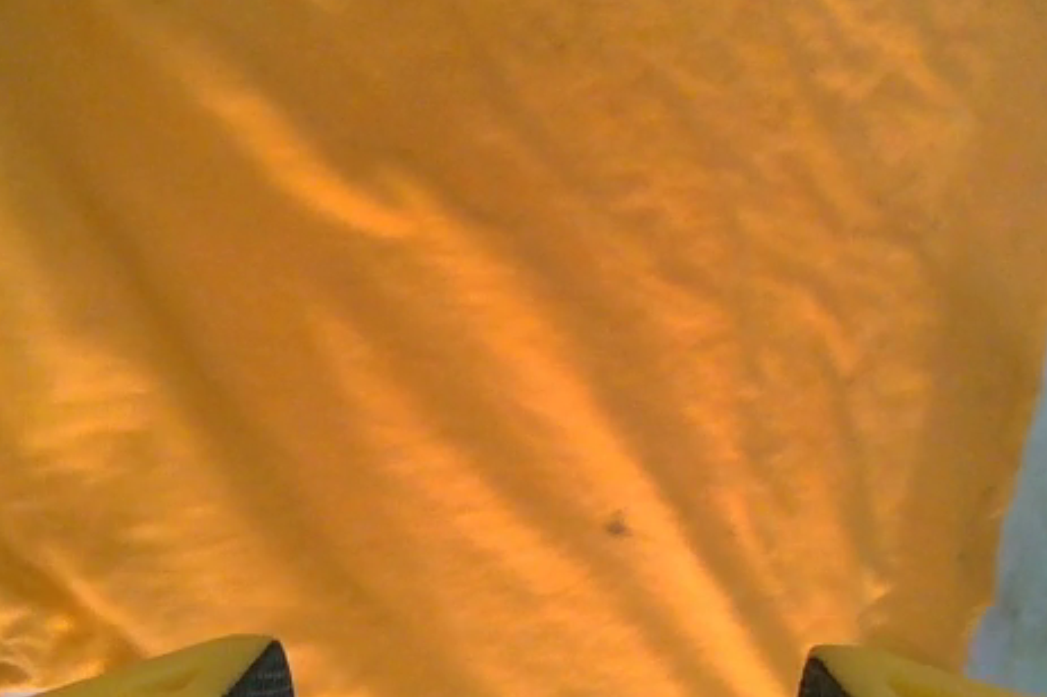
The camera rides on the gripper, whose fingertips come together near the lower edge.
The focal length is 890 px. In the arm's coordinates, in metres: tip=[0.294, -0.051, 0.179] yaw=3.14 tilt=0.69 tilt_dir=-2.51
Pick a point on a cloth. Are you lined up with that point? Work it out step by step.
Cloth: pixel (478, 256)
Going straight down, the gripper lands at: (193, 457)
Offset right in the picture ≈ 0.085 m
Offset up in the picture ≈ 0.053 m
Picture right, in the arm's axes = (cos(yaw), sin(yaw)) = (cos(3.14), sin(3.14)) = (-1.000, 0.002)
Picture up, in the arm's axes = (-sin(yaw), cos(yaw)) = (-0.002, -1.000)
Move = offset right × picture right + offset up × picture up = 0.085 × (-1.000, 0.002) + 0.053 × (-0.002, -1.000) = (-0.085, -0.053) m
Goal = tip + move = (0.294, -0.051) + (-0.085, -0.053) = (0.209, -0.104) m
Distance to move = √((-0.085)² + (-0.053)²) = 0.100 m
Lined up (within 0.02 m)? 0.100 ≥ 0.02, so no
